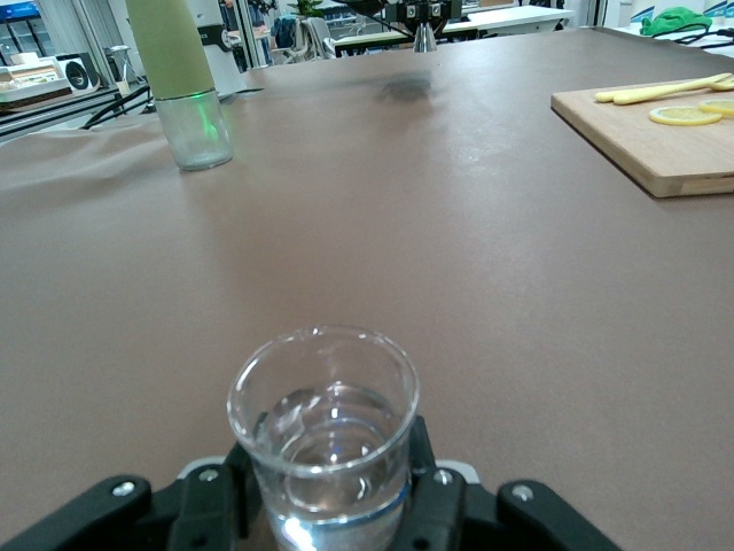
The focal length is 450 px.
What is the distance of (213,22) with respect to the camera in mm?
949

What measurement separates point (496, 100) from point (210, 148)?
418 millimetres

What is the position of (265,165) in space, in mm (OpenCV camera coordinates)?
(-120, -129, 512)

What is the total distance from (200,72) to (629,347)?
0.501 meters

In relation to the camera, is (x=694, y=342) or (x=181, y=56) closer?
(x=694, y=342)

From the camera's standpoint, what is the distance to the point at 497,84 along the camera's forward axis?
2.531 ft

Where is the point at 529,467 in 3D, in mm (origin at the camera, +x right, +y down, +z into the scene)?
(55, 65, 152)

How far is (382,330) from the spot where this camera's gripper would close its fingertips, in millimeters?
73

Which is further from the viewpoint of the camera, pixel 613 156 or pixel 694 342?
pixel 613 156

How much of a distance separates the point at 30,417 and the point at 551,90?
0.736 metres

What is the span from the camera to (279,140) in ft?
1.997

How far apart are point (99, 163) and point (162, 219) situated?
1.014ft

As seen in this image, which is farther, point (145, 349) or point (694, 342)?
point (145, 349)

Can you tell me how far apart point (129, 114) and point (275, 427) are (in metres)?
0.991

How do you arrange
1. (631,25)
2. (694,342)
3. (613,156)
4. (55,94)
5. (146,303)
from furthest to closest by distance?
(55,94), (631,25), (613,156), (146,303), (694,342)

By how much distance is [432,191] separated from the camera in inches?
15.02

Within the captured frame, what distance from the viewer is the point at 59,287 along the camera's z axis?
313 millimetres

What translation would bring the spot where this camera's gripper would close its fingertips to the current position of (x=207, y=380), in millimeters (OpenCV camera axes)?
(-66, -11, 46)

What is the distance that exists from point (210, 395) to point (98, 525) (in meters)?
0.106

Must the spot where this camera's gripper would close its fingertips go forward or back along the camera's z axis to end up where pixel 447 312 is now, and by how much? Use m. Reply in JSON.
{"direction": "forward", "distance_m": 0.069}

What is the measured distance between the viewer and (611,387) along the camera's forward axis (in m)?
0.177

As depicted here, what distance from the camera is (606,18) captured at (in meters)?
1.577

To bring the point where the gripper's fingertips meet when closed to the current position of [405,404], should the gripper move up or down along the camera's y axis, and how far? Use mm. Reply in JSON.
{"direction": "up", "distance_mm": 19}

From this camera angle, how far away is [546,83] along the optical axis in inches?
28.67

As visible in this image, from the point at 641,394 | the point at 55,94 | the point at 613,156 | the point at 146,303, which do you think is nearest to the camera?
the point at 641,394

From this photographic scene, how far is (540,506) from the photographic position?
0.337 feet

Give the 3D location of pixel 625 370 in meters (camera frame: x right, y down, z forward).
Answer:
(0.107, 0.039, 0.184)
